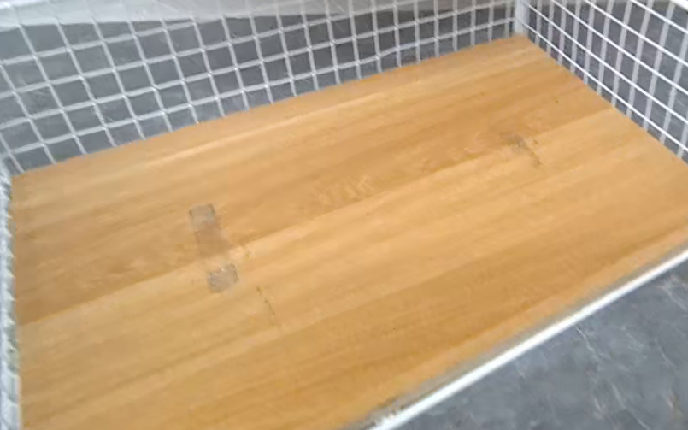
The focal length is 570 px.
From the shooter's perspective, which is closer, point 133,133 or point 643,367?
point 643,367

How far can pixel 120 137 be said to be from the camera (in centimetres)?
34.5

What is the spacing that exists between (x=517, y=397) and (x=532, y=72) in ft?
0.64

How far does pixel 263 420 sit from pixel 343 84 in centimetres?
18.9

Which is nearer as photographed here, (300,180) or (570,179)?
(570,179)

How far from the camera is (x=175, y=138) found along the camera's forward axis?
31.4cm

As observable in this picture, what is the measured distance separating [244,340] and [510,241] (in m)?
0.11

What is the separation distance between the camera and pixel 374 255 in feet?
0.78

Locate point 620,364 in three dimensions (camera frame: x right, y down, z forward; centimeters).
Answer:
(10.2, 5.3, 19.6)

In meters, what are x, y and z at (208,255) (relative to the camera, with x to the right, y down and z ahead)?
(-0.050, 0.015, 0.252)

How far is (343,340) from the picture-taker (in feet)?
0.70

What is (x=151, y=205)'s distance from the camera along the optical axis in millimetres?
279

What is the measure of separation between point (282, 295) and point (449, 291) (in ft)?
0.21

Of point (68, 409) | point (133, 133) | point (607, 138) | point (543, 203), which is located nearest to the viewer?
point (68, 409)

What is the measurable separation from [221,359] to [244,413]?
0.074 feet

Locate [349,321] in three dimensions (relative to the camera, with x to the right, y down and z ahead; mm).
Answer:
(4, 37, 219)

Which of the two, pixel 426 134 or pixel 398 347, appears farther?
pixel 426 134

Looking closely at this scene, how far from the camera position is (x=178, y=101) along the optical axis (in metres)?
0.36

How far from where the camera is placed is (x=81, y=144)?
32.8 centimetres

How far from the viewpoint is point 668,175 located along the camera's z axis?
0.24 m

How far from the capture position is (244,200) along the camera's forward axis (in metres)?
0.27

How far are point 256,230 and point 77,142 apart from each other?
126 millimetres

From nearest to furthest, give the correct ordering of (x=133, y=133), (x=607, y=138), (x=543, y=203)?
(x=543, y=203), (x=607, y=138), (x=133, y=133)
